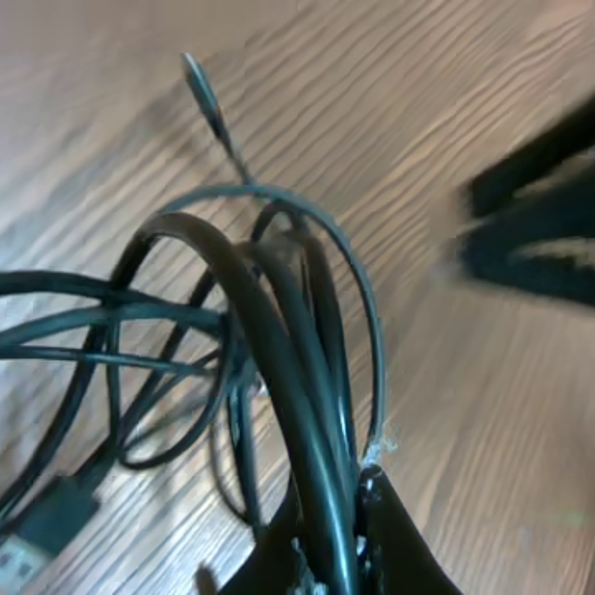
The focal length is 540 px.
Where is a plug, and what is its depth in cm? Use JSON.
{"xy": [58, 513], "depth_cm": 21.3}
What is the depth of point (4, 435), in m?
0.211
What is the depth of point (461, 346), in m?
0.390
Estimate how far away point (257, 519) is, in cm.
26.2
